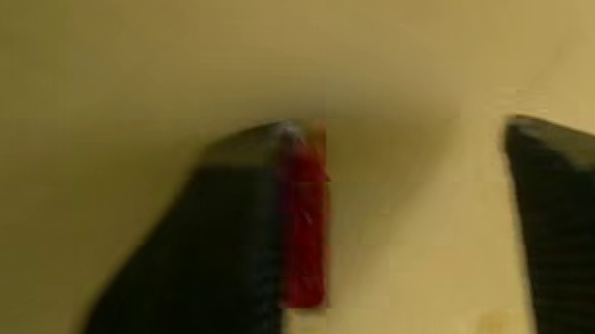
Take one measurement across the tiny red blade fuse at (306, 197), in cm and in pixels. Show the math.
True span ≈ 2.2 cm
Edges: (306, 131), (306, 309)
Span in pixels = 309 − 131 = 178 px
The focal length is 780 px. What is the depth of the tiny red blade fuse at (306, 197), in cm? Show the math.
Distance = focal length × true span ÷ span in pixels = 780 × 2.2 ÷ 178 = 9.6 cm
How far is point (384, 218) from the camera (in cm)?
10.6
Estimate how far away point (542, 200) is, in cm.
8.8
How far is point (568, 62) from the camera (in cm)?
12.4
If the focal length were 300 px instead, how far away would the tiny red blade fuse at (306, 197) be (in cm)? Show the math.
Distance = focal length × true span ÷ span in pixels = 300 × 2.2 ÷ 178 = 3.7 cm
